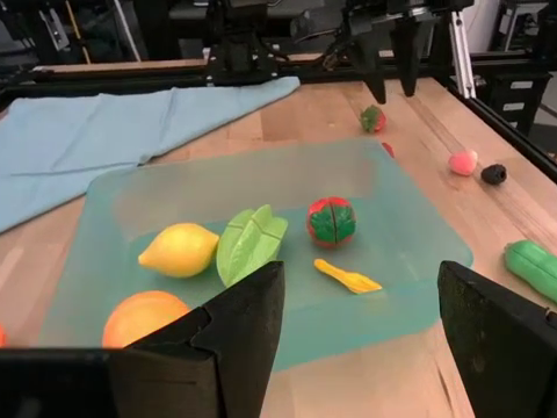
Prompt: If this photo were placed immediately to the right of another photo, would the orange fruit at (152, 308) be closer to the join than to this photo's outer edge?
Response: yes

Prompt: If I crop the image to keep only what lies right of the gripper, will the orange fruit at (152, 308) still be in the crop?
Response: no

